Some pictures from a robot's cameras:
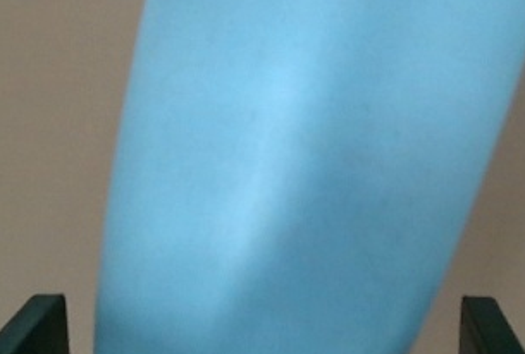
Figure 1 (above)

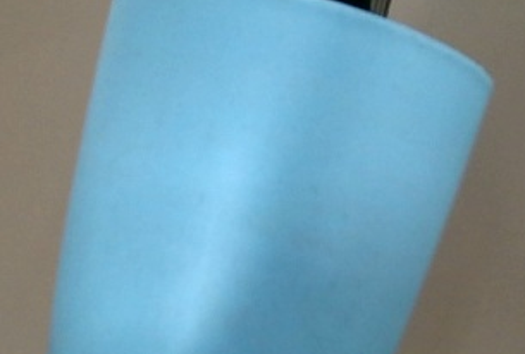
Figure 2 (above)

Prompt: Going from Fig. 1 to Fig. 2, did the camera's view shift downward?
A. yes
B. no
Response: B.

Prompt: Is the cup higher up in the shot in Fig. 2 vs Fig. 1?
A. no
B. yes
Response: A.

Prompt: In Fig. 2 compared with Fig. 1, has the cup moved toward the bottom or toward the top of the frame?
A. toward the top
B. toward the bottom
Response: B.

